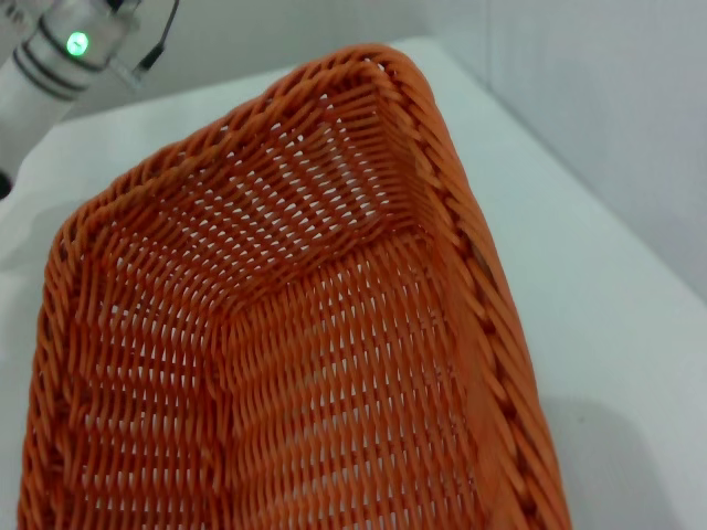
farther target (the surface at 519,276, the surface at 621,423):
the surface at 519,276
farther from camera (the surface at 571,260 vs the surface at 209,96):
the surface at 209,96
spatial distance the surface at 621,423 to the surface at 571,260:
6.0 inches
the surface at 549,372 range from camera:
18.1 inches
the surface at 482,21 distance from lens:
27.5 inches
